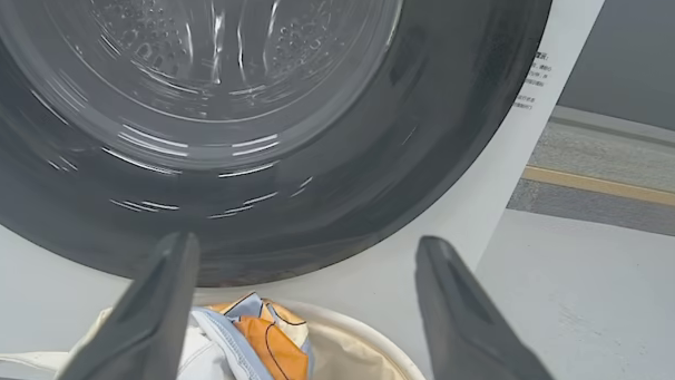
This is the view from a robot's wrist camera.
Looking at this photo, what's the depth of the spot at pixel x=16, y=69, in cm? About 41.3 cm.
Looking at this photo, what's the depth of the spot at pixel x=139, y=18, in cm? About 43.0 cm.
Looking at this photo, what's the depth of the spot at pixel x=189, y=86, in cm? About 45.4 cm.
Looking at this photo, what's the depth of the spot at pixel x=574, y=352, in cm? About 91.6 cm.
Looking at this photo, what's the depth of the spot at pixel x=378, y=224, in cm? About 46.4 cm.
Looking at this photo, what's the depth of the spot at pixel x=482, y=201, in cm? About 50.6 cm.
